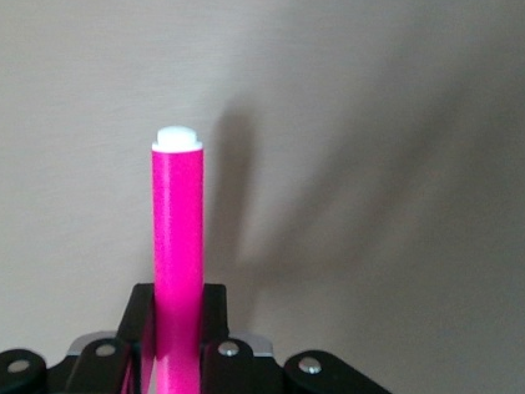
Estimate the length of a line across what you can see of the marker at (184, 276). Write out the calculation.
True size ≈ 1.5 cm
Endpoints: (154, 276), (202, 276)
Size in pixels = 202 − 154 = 48 px
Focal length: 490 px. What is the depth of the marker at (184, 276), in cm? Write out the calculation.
Depth = focal length × true size ÷ size in pixels = 490 × 1.5 ÷ 48 = 15.3 cm
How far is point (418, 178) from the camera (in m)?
0.172
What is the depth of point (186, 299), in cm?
14.4
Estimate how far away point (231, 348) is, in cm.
11.8
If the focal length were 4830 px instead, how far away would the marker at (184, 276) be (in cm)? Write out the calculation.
Depth = focal length × true size ÷ size in pixels = 4830 × 1.5 ÷ 48 = 150.9 cm
